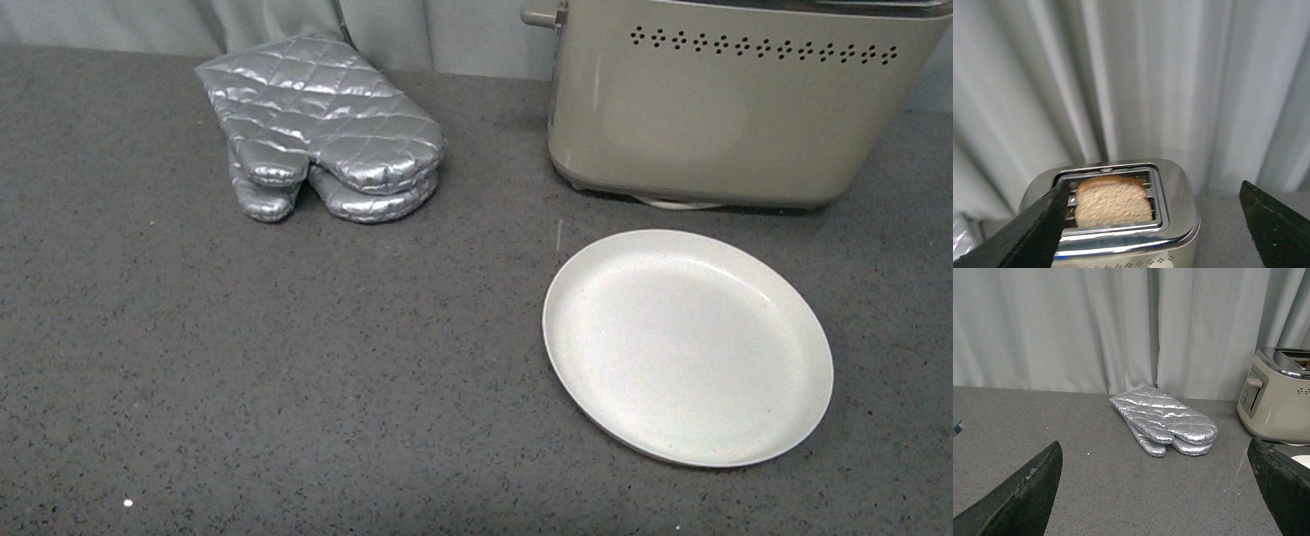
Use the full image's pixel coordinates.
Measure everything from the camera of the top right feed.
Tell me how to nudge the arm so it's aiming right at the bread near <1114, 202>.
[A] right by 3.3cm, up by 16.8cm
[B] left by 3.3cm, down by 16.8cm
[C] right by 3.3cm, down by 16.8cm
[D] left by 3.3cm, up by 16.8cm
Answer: B
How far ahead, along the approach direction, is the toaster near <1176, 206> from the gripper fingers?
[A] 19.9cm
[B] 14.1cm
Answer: B
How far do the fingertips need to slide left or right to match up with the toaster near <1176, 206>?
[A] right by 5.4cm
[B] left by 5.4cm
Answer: A
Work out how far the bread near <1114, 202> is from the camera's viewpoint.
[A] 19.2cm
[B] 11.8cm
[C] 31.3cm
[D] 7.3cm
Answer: C
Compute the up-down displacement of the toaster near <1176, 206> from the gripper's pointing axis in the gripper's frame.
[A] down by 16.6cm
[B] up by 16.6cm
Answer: A
